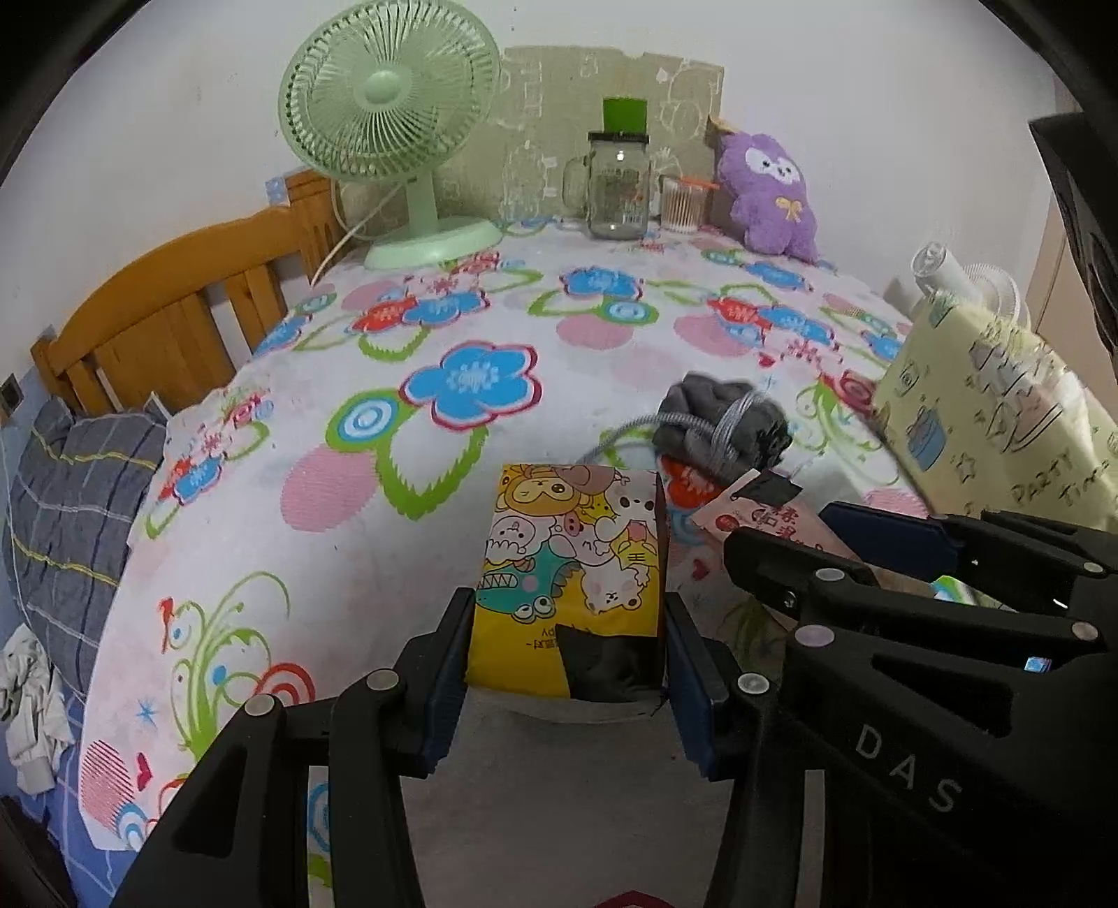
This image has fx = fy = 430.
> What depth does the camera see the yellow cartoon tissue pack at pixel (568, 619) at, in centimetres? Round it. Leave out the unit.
10
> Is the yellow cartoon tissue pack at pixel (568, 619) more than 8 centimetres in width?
no
